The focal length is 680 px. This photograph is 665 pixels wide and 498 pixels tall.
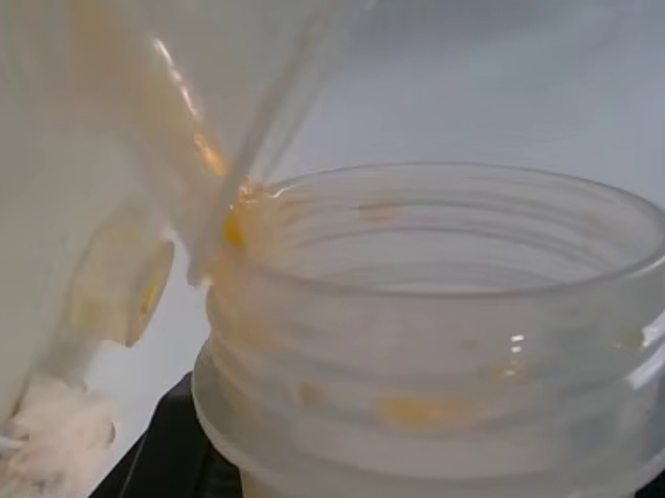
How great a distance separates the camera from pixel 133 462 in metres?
0.068

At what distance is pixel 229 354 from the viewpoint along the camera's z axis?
0.070 meters

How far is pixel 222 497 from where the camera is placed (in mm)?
67

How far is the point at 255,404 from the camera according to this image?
2.68 inches

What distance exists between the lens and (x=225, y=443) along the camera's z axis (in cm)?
6.8

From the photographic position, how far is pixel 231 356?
70 mm

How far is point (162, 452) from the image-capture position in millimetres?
68

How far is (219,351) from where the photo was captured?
7.2cm
